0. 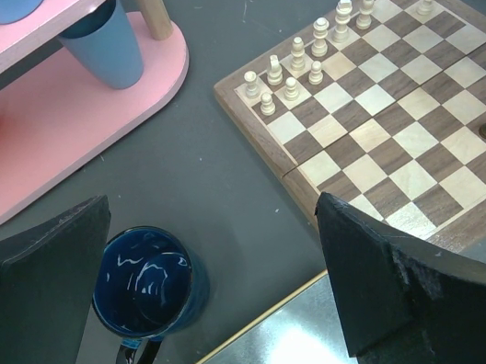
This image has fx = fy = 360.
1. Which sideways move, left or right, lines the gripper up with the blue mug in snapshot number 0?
left
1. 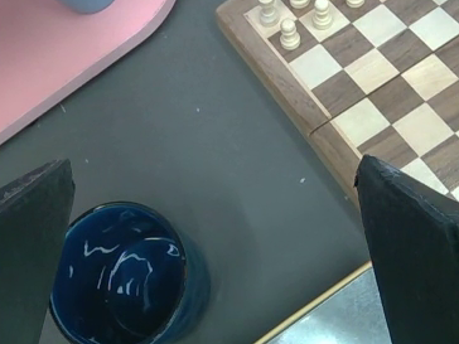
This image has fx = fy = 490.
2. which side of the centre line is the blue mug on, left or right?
left
